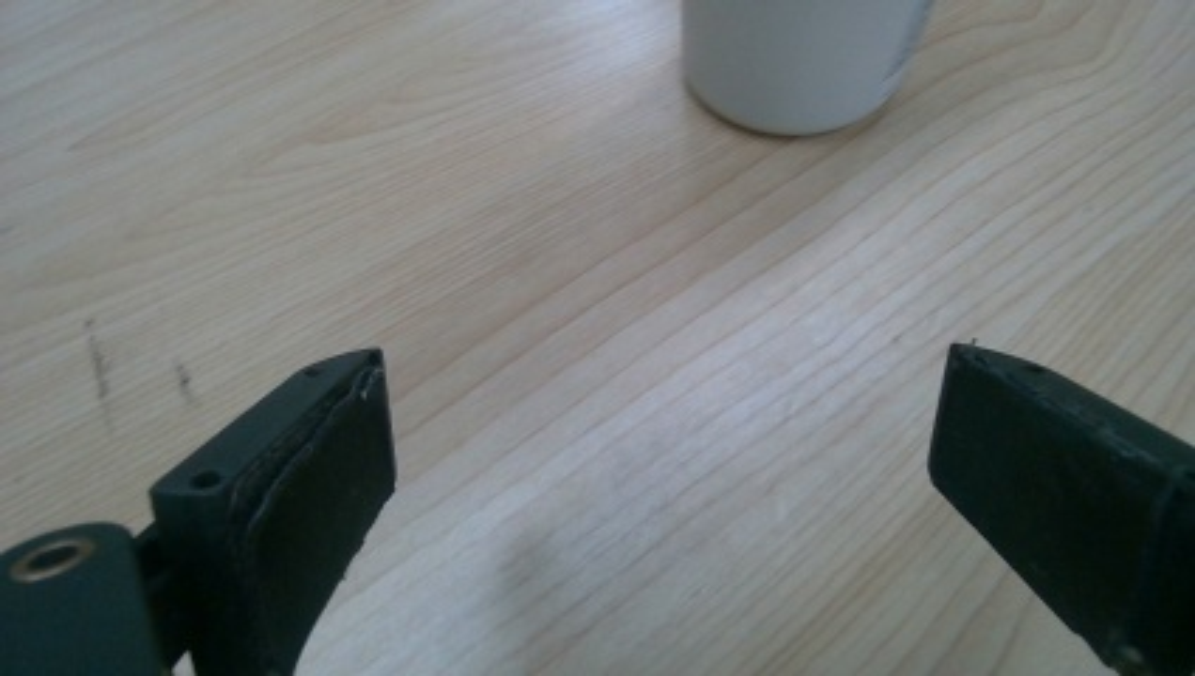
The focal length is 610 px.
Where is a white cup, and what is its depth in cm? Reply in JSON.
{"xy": [793, 63], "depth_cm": 16.5}
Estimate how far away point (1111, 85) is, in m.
0.187
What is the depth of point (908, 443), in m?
0.142
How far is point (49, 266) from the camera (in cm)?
19.2
